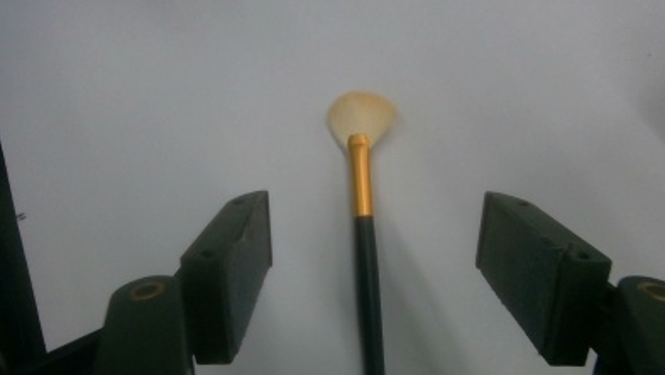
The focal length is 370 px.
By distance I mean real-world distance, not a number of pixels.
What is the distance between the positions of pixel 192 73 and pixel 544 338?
0.544 feet

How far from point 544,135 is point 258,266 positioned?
136 mm

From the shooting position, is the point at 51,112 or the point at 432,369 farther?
the point at 51,112

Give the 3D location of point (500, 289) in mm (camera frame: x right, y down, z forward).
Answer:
(41, 25, 89)

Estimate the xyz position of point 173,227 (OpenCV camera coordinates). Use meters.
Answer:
(-0.062, 0.016, 0.145)

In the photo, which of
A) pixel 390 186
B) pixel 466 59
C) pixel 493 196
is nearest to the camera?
pixel 493 196

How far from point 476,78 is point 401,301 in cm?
10.7

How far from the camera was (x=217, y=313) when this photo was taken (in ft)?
0.22

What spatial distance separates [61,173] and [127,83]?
1.87 inches

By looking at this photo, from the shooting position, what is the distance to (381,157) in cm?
15.5

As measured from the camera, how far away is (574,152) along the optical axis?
15.5cm

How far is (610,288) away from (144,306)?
0.273ft

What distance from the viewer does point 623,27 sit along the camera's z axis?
17.9 centimetres

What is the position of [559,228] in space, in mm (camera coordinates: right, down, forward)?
(48, 9, 76)

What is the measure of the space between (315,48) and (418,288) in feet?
0.38

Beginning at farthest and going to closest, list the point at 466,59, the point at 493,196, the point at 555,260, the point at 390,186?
the point at 466,59 > the point at 390,186 > the point at 493,196 > the point at 555,260

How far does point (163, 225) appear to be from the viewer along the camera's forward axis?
14.5 cm

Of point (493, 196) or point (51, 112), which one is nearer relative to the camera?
point (493, 196)

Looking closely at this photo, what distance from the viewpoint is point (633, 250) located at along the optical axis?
0.462ft

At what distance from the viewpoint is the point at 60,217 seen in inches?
5.77

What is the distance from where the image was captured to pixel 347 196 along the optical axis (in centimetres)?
14.9

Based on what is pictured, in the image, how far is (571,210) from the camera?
0.481 feet

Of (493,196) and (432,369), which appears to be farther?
(432,369)
